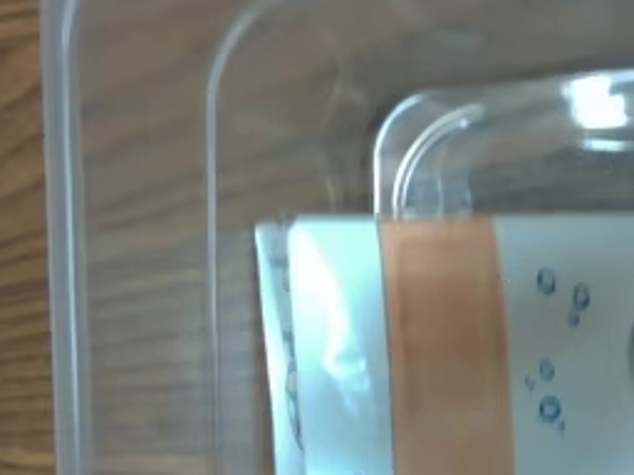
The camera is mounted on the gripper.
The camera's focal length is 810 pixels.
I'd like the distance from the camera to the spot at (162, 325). 0.227 m
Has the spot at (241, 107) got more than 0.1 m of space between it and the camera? yes
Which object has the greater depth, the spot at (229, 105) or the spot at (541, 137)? the spot at (229, 105)
